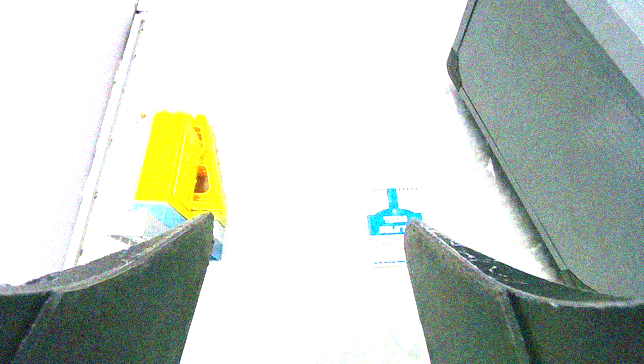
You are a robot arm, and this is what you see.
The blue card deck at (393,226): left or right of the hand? right
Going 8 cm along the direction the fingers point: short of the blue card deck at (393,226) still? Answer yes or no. yes
